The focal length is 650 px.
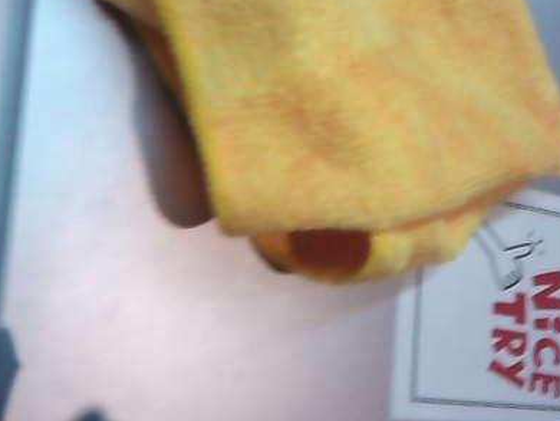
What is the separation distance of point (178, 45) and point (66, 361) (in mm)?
95

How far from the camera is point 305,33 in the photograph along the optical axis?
0.172 meters

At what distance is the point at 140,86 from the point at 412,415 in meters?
0.148

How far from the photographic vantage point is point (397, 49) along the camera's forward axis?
0.633 ft

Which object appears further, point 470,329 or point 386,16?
point 470,329

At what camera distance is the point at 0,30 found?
198 millimetres

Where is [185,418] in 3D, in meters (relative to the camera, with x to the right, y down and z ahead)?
(-0.029, 0.064, 0.199)

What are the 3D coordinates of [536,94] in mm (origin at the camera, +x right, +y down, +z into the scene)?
(87, -40, 233)

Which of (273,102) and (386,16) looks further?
(386,16)

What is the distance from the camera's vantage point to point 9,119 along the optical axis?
0.648 feet

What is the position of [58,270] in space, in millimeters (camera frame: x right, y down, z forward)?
(-64, 18, 185)

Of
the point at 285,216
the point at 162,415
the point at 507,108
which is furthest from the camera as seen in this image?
the point at 507,108

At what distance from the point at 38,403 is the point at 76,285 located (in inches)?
1.37

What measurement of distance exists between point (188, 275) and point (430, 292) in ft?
0.306

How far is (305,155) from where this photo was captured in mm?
173

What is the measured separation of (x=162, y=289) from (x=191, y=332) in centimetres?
1.7

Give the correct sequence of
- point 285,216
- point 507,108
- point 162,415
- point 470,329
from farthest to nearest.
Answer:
point 470,329
point 507,108
point 162,415
point 285,216

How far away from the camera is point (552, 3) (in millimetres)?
281

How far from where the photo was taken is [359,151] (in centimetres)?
17.6

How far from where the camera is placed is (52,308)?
0.183 meters

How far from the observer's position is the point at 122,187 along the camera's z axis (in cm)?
19.4

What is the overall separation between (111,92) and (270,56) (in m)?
0.054

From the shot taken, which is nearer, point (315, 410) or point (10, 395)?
point (10, 395)
